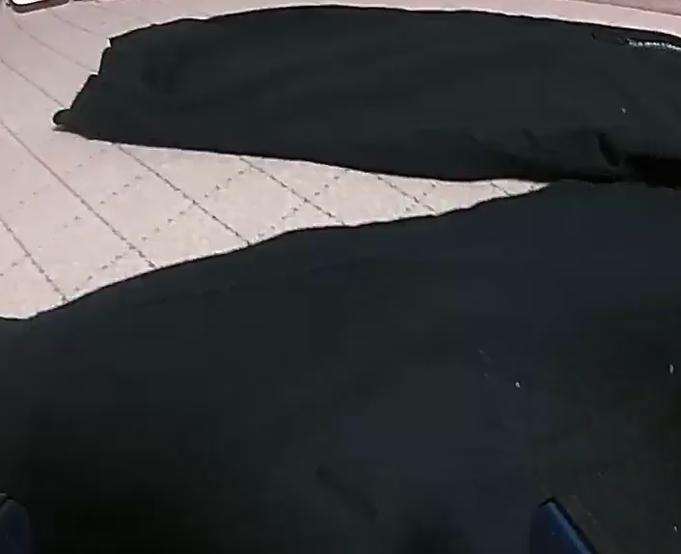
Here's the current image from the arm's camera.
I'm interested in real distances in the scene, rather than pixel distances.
* **the point at (100,532) to the point at (219,145) straight line:** 19 centimetres
* **3D dist the point at (235,18) to the point at (633,290):** 27 centimetres
* **distance camera to the point at (100,532):** 13 centimetres
